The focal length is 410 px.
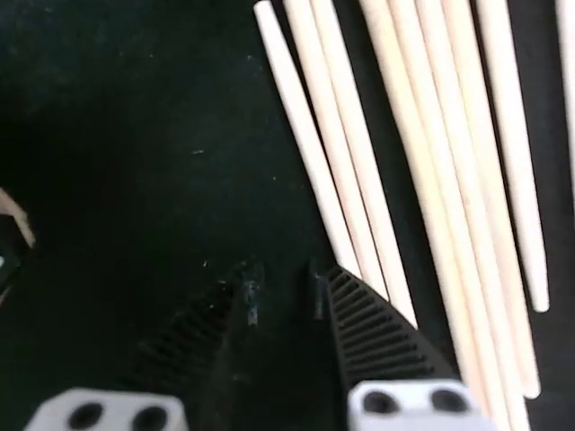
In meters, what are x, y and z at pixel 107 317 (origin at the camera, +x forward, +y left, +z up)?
(0.134, 0.057, -0.035)

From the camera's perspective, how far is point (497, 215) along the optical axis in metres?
0.124

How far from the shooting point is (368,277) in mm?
130

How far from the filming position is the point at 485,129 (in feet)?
0.380

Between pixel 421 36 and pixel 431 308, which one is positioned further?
pixel 431 308

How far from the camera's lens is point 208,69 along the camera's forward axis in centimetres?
11.0

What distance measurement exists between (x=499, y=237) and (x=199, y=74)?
101 millimetres

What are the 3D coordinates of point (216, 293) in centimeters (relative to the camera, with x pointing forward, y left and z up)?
(11.3, 1.8, -2.3)

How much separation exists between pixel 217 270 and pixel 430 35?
0.091 m

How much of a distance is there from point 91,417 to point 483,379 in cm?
12.8

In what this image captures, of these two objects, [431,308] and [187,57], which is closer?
[187,57]

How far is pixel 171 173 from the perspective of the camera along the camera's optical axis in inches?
4.68

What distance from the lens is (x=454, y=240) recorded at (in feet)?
0.412

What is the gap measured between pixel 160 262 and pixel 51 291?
1.42 inches

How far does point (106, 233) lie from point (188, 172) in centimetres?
3.2

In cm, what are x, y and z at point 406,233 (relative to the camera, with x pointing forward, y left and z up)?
(12.6, -3.9, -0.7)

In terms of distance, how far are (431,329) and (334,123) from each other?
0.078 meters

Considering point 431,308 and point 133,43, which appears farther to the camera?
point 431,308

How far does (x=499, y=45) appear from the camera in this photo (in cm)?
10.8

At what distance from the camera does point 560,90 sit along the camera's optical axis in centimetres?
11.3

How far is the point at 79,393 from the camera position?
0.075 meters
